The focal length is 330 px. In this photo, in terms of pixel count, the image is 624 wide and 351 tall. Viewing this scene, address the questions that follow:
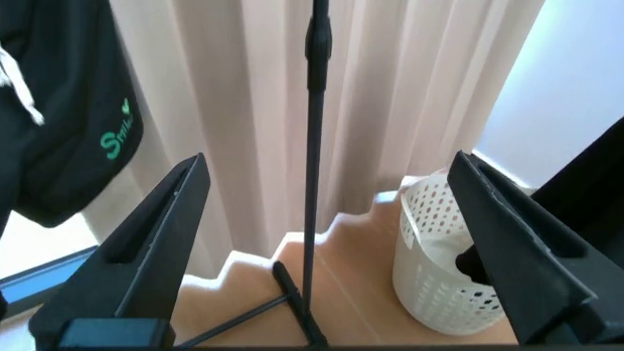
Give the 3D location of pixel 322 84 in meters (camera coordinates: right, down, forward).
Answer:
(0.015, -0.125, 0.453)

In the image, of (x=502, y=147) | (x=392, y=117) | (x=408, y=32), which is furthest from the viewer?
(x=502, y=147)

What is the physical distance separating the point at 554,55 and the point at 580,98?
0.521 feet

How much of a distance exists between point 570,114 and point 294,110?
923 millimetres

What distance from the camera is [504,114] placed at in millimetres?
1255

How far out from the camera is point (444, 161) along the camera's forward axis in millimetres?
1401

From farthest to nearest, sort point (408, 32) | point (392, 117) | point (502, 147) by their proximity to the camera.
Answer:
point (502, 147) > point (392, 117) > point (408, 32)

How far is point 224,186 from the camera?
2.895 feet

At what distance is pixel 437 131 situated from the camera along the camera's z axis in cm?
122.2

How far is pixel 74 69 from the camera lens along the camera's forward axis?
389mm

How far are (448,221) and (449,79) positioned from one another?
46.4cm

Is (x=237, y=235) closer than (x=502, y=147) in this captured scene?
Yes

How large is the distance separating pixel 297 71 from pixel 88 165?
0.479 metres

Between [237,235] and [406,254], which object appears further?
[237,235]

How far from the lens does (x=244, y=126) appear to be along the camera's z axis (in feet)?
2.403

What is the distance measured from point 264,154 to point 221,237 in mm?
333

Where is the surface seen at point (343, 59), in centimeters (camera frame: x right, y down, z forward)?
(7.3, -26.6, 75.4)

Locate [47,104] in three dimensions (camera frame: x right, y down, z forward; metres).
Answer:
(-0.294, -0.079, 0.357)

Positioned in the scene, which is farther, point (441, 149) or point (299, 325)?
point (441, 149)

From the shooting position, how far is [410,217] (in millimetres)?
752

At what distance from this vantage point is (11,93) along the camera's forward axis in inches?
11.64

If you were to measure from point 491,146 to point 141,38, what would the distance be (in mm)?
1306

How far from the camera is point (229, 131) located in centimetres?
75.3
